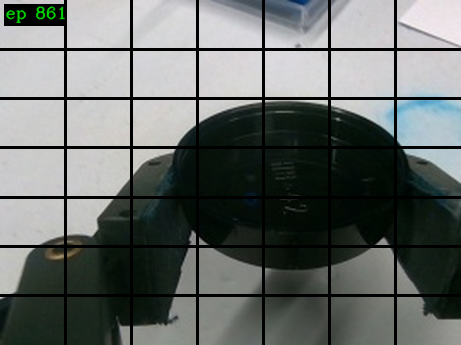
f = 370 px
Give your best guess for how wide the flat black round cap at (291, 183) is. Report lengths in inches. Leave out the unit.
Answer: 1.9
